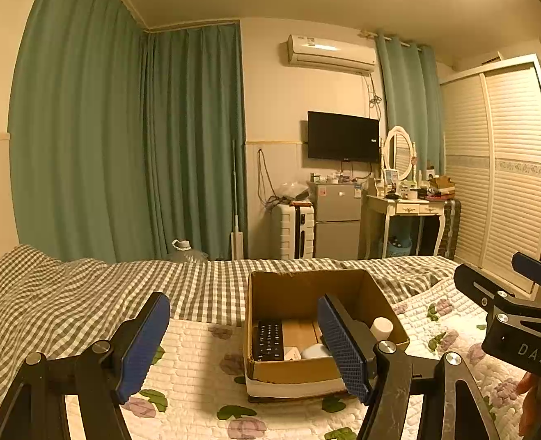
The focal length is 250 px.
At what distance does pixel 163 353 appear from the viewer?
0.329 metres

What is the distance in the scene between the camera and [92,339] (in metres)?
0.287

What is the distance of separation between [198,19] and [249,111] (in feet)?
3.834

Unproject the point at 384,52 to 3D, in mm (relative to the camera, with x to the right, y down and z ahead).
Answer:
(1255, -1751, 2038)

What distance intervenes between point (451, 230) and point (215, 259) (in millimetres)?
2373

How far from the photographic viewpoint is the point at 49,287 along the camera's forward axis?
420 mm

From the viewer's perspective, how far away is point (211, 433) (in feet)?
0.719

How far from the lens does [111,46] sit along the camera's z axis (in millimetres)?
1215

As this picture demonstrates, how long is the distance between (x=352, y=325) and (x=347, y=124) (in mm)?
2346

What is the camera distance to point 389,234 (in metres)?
2.214

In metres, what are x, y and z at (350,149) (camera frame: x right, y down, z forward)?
(0.743, -0.647, 2.188)

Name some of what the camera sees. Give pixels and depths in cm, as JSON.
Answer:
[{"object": "remote", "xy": [269, 339], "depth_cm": 35.2}, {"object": "checked sheet", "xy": [66, 298], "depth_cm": 37.8}]

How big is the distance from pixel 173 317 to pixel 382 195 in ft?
6.716

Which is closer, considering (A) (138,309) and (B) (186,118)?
(A) (138,309)

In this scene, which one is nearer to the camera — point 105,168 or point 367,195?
point 105,168

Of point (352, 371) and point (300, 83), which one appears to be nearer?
point (352, 371)

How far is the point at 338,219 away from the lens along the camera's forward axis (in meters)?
1.967

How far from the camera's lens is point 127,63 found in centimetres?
151.4
